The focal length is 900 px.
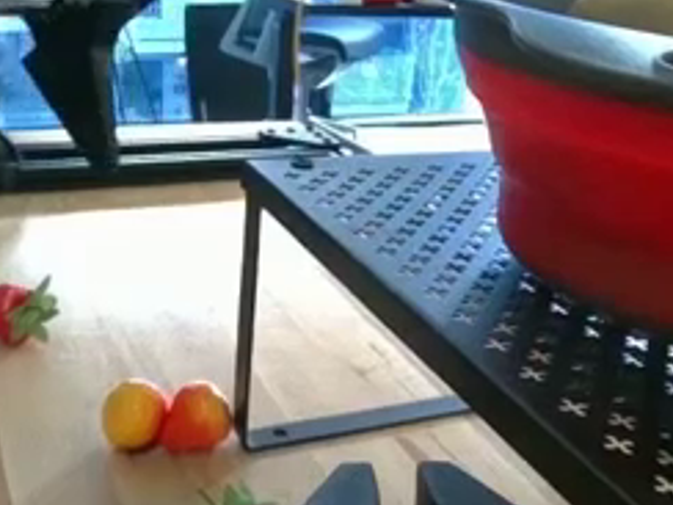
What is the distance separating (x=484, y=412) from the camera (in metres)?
0.214

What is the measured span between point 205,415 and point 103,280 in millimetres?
207

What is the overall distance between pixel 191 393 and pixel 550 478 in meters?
0.240

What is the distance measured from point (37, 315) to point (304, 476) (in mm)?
198

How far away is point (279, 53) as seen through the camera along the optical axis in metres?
2.954

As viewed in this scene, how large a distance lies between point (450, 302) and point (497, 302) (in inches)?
0.56

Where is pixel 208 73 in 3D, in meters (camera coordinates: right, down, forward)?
(-0.508, -0.697, 3.597)

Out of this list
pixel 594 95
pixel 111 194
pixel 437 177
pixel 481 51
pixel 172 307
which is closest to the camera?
pixel 594 95

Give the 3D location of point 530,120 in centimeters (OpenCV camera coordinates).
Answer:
(4.8, -3.2, 22.6)

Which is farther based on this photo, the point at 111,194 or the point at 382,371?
the point at 111,194

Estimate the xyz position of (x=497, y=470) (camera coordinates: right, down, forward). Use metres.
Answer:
(0.075, 0.102, 0.410)

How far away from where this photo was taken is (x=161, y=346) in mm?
501

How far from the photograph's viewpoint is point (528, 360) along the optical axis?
22.1 centimetres

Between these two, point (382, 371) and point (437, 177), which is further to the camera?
point (382, 371)

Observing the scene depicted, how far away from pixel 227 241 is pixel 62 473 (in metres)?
0.298

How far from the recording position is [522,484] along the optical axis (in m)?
0.399

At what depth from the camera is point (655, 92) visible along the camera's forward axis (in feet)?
0.596

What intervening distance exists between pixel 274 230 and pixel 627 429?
1.654ft

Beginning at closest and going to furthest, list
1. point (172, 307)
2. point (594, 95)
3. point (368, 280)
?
point (594, 95), point (368, 280), point (172, 307)

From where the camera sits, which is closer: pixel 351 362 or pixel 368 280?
pixel 368 280

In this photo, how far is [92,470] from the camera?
0.387m

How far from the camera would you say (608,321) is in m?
0.244

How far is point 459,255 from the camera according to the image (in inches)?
11.17
